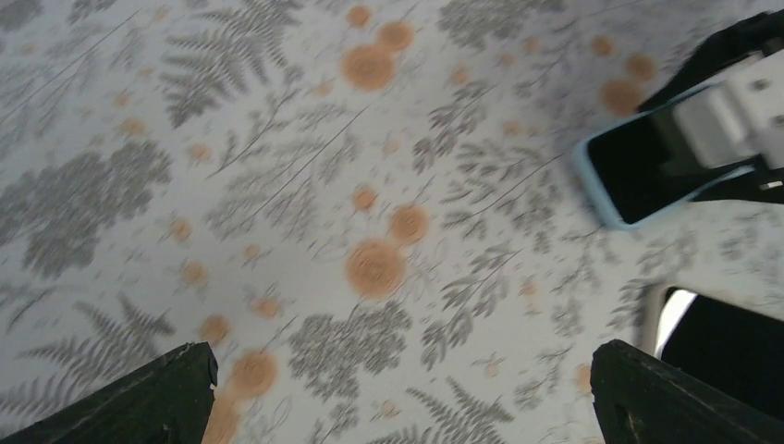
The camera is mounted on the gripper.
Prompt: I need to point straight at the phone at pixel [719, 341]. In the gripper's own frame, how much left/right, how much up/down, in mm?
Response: Right 220 millimeters, down 118 millimeters.

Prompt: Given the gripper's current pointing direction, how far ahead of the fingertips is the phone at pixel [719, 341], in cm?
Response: ~14.2 centimeters.

